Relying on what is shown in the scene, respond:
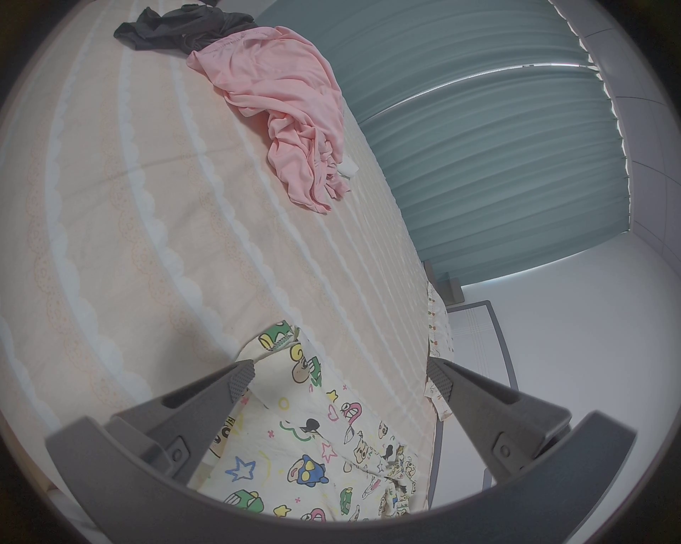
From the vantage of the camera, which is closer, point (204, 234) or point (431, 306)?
point (204, 234)

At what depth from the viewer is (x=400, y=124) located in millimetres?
1055

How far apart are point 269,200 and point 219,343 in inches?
6.97

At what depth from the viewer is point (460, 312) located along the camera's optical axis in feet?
4.295

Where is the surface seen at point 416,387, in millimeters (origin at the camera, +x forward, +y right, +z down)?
(522, 257, 386)

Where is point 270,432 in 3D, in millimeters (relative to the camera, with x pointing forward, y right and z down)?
(118, -58, 136)

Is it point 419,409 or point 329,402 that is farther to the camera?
point 419,409

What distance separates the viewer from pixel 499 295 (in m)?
1.233

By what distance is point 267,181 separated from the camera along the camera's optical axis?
0.741 ft

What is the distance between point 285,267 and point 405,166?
54.84 inches

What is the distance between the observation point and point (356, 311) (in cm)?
32.8

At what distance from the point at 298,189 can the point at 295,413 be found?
0.278 meters

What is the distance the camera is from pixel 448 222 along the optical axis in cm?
133.9

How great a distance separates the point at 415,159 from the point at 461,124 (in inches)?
17.03

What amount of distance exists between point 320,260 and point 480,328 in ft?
4.571

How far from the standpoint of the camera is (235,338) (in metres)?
0.145

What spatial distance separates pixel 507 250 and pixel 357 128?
1554 millimetres

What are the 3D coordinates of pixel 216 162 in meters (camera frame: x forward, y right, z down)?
(0.164, -0.138, -0.124)

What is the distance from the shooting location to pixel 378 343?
1.210ft

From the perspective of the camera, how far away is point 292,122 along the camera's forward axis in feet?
0.720

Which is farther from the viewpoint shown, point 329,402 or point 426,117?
point 426,117

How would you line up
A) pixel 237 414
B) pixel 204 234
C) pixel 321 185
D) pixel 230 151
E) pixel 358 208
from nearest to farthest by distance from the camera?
pixel 237 414 < pixel 204 234 < pixel 230 151 < pixel 321 185 < pixel 358 208

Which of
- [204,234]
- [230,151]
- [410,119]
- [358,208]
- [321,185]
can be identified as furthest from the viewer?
[410,119]
